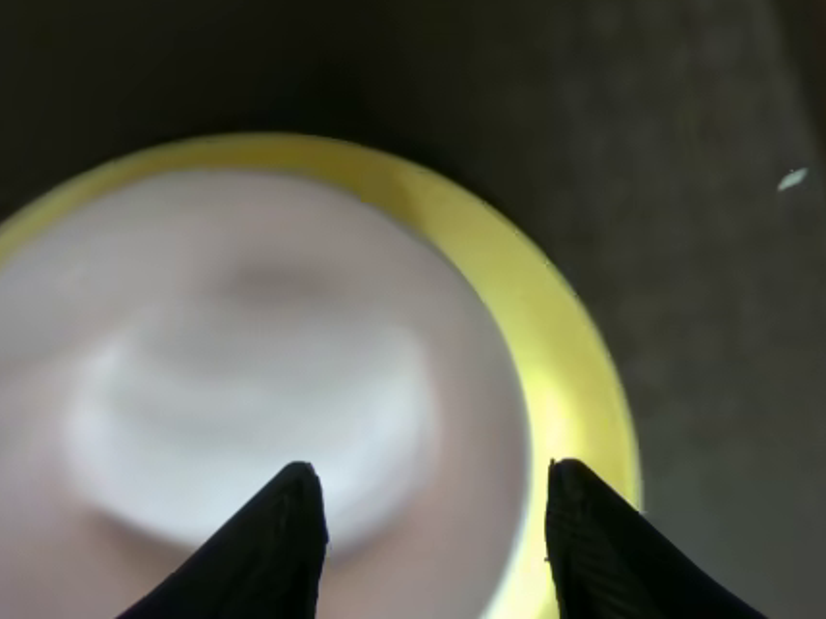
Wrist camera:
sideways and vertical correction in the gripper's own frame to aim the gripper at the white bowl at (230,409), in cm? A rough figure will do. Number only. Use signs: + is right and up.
[-5, -4]
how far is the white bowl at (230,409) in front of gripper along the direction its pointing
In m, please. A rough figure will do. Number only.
0.06
